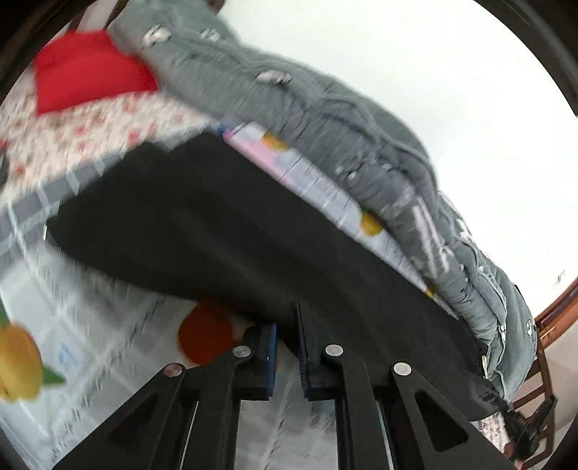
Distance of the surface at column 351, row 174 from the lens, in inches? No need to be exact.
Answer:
Approximately 16 inches.
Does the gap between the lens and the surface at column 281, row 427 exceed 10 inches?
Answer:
Nope.
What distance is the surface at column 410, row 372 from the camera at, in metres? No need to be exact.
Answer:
Around 0.06 metres.
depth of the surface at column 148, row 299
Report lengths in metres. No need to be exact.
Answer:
The surface at column 148, row 299 sits about 0.13 metres away.
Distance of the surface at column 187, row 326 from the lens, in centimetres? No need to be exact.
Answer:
Roughly 14 centimetres from the viewpoint.
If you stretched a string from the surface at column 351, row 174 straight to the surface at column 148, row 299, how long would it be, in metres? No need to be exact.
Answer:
Just about 0.40 metres.
